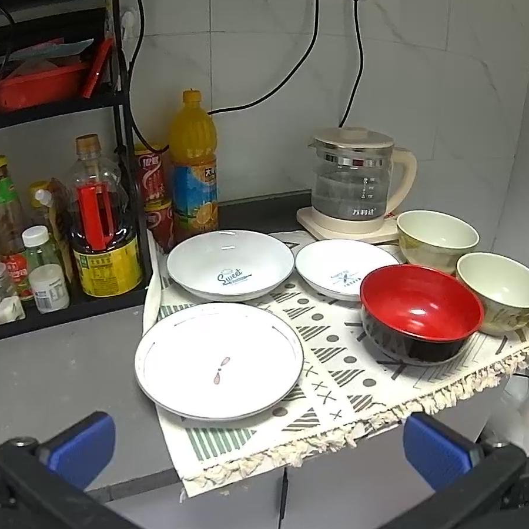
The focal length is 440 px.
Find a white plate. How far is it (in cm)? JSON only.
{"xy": [215, 363], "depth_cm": 55.1}
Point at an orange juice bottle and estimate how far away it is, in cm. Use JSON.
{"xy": [193, 137], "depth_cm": 68.3}
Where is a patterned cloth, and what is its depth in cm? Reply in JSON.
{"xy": [352, 392], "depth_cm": 52.2}
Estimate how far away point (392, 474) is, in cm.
71.9
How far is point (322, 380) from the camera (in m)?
0.537
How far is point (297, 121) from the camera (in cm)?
83.6
